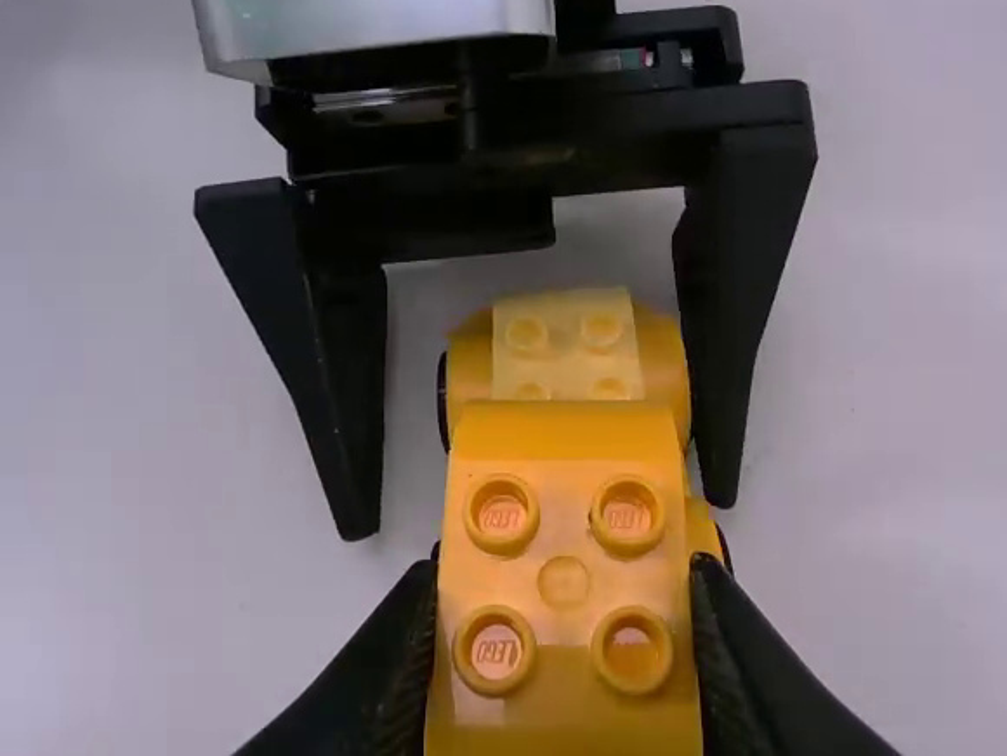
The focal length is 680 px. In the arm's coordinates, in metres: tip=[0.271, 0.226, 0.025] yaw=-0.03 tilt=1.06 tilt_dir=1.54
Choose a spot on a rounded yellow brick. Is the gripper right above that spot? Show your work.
Rounded yellow brick: pixel (631, 647)
Where the gripper would land: (562, 597)
Error right in the image: about 0.008 m
Error up in the image: about -0.009 m
Image right, in the arm's axes = (cos(yaw), sin(yaw)) = (cos(-0.03), sin(-0.03)) = (1.000, -0.030)
Image up, in the arm's axes = (-sin(yaw), cos(yaw)) = (0.030, 1.000)
Move = error right * image right + error up * image up = 0.008 * (1.000, -0.030) + (-0.009) * (0.030, 1.000) = (0.008, -0.009) m
New position = tip + move = (0.271, 0.226) + (0.008, -0.009) = (0.279, 0.217) m
Distance to move = sqrt(0.008^2 + (-0.009)^2) = 0.012 m
Lined up (within 0.02 m)? 0.012 < 0.02, so yes
